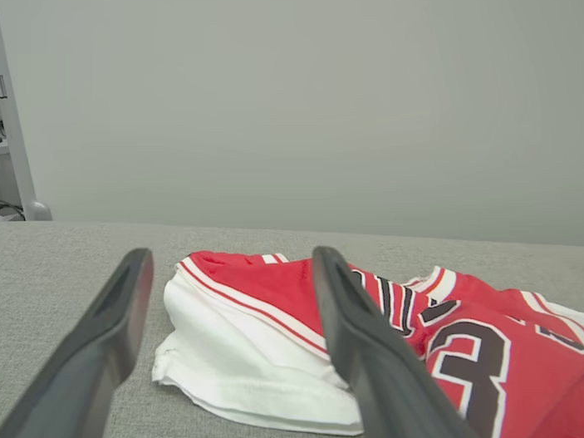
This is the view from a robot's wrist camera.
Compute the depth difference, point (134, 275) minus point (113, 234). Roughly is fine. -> -0.30 meters
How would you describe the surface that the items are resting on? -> A flat grey, fabric-like surface
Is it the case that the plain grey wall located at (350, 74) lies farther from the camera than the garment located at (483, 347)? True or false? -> true
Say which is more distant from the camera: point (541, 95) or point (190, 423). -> point (541, 95)
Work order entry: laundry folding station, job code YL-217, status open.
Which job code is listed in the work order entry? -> YL-217
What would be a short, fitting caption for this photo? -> Gripper facing crumpled sports clothing
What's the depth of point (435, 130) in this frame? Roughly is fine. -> 0.62 meters
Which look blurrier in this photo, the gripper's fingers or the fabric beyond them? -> The gripper's fingers
